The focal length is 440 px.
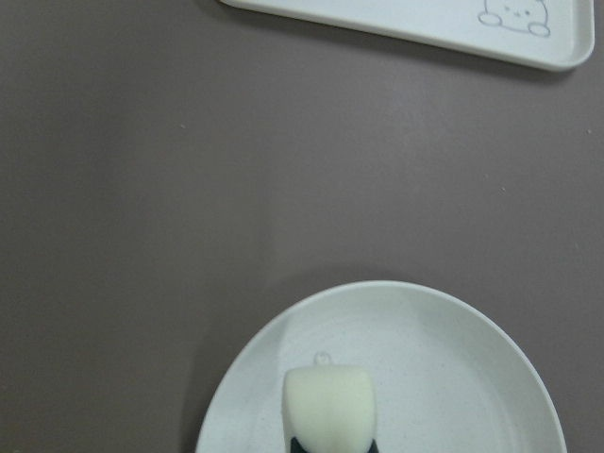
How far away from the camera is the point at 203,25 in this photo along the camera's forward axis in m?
0.313

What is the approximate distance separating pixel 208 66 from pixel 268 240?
0.429 feet

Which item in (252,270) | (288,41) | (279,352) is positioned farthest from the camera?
(288,41)

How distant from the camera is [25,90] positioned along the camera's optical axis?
0.286 m

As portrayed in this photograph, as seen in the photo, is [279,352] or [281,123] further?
[281,123]

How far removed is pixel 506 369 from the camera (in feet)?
0.839

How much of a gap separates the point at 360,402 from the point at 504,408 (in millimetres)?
166

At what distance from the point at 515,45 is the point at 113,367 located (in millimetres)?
360

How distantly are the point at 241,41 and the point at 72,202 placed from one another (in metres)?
0.159

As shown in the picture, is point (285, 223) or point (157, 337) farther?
point (285, 223)

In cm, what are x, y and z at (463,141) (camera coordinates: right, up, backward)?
(11.5, 6.3, -31.3)

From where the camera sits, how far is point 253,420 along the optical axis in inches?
9.44

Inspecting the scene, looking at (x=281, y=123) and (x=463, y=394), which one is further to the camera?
(x=281, y=123)

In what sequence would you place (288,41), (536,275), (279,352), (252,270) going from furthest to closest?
(288,41) → (536,275) → (252,270) → (279,352)

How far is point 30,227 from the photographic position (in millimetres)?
264

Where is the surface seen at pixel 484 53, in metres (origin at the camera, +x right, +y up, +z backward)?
(0.134, 0.129, -0.323)

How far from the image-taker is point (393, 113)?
0.312 meters

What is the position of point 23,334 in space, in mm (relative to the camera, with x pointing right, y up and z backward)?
(-158, -60, -248)

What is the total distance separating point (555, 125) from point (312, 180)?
0.189 metres

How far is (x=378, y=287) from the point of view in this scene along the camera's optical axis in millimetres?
250

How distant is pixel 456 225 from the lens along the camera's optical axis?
296mm

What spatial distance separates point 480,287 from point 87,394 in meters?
0.246

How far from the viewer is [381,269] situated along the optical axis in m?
0.282
